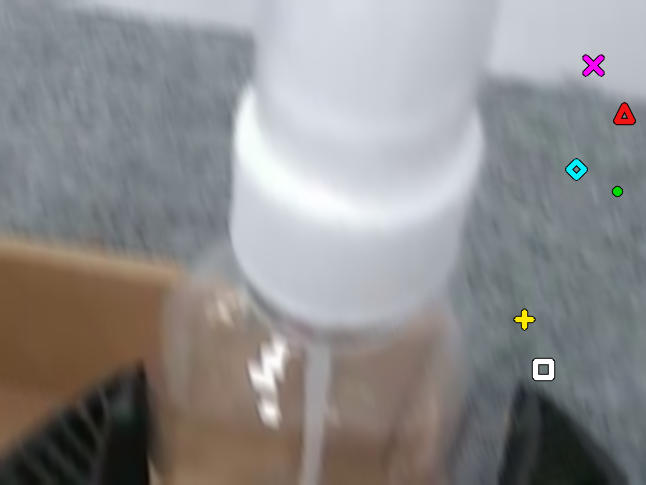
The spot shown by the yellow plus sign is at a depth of twenty-one centimetres.
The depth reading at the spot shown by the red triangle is twenty-six centimetres.
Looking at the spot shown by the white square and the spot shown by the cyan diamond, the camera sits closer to the spot shown by the white square.
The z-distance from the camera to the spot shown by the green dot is twenty-four centimetres.
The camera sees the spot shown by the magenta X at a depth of twenty-nine centimetres.
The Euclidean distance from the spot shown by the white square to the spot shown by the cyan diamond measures seven centimetres.
